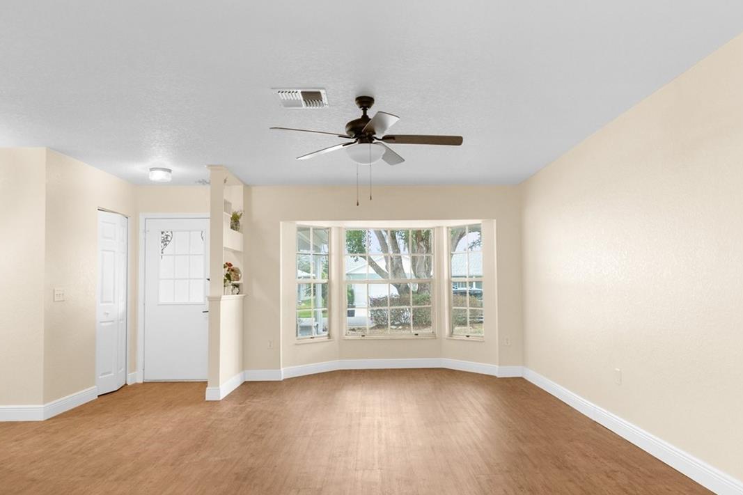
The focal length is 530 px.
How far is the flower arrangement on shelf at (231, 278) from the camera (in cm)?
629.7
